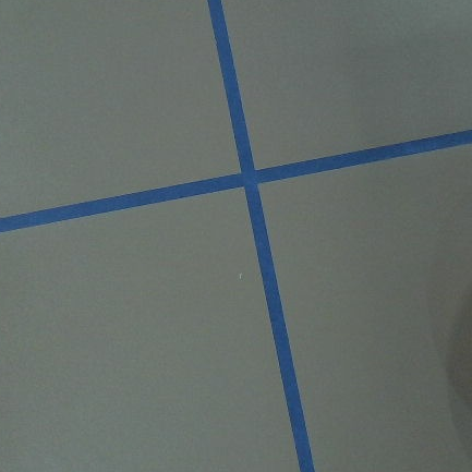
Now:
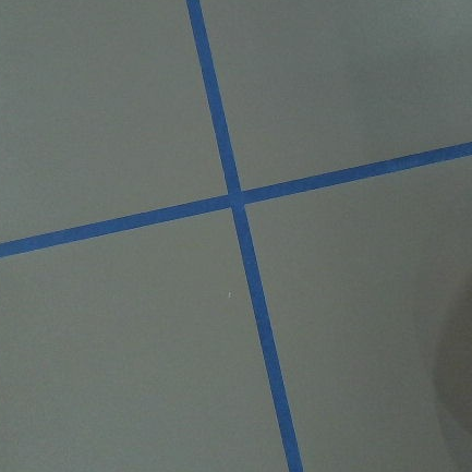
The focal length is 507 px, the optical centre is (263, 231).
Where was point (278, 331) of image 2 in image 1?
[289, 315]
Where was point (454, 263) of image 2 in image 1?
[470, 249]
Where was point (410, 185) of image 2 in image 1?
[428, 169]
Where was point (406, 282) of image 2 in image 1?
[421, 268]
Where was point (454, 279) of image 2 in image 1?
[470, 266]
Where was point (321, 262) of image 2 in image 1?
[334, 245]
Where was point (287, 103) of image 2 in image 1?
[303, 80]
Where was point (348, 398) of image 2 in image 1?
[359, 384]
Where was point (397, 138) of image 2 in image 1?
[416, 120]
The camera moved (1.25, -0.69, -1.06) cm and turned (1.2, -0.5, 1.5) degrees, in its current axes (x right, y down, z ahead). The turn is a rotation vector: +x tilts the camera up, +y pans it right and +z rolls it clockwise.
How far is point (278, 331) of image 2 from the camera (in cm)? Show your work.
Same point in image 1: (289, 315)
Lens distortion: small
Without the rotation = (289, 315) rotated by (-1.2, 0.5, -1.5) degrees = (296, 325)
Parallax in x = 296 - 278 = 18 px
Pixels from centre = 296 - 263 = 33 px
Depth = (focal length × move right - pixels from centre × move ahead) / parallax = (507 × 1.25 - 33 × (-1.06)) / 18 = (633.75 - (-34.98)) / 18 = 668.73 / 18 = 37.2 cm
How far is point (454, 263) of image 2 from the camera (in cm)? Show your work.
Same point in image 1: (470, 249)
Lens distortion: small
Without the rotation = (470, 249) rotated by (-1.2, 0.5, -1.5) degrees = (476, 254)
Parallax in x = 476 - 454 = 22 px
Pixels from centre = 476 - 263 = 213 px
Depth = (focal length × move right - pixels from centre × move ahead) / parallax = (507 × 1.25 - 213 × (-1.06)) / 22 = (633.75 - (-225.78)) / 22 = 859.53 / 22 = 39.1 cm
